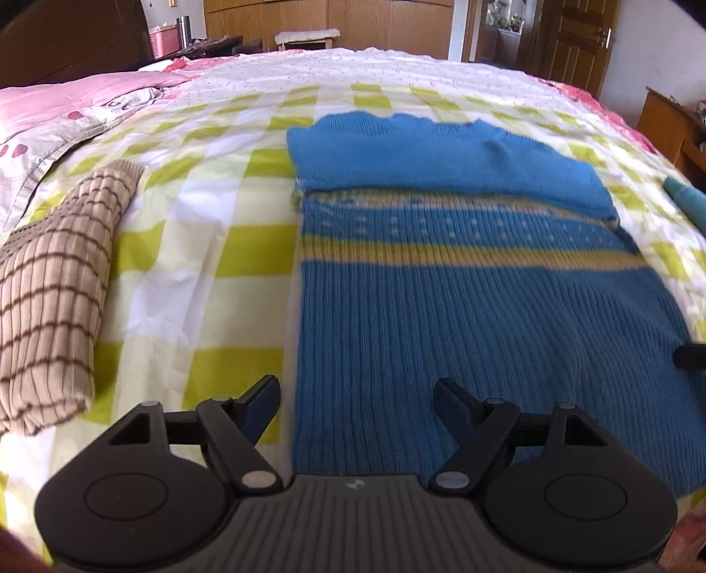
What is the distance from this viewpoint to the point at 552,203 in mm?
259

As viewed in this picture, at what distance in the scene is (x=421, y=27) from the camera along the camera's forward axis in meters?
1.561

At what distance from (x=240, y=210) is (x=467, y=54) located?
284.2cm

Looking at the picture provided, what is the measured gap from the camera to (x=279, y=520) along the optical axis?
0.048m

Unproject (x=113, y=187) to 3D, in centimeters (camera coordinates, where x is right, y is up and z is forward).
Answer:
(-22.5, 11.1, 23.1)

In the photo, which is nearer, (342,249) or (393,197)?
(342,249)

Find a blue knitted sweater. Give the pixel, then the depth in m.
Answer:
[463, 281], 0.206 m

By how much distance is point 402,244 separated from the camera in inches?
8.96

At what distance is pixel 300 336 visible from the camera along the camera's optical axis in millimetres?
177

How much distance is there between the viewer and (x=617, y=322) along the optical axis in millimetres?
184

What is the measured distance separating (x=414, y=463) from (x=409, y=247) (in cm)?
14.4

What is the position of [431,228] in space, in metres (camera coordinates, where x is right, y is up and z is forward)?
(0.057, 0.058, 0.237)

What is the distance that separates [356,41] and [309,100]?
1.865 metres

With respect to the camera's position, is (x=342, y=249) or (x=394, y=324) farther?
(x=342, y=249)

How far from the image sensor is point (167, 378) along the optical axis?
0.520 feet

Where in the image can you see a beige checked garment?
(52, 281)

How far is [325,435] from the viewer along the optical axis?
0.145m

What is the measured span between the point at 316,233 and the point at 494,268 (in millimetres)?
127
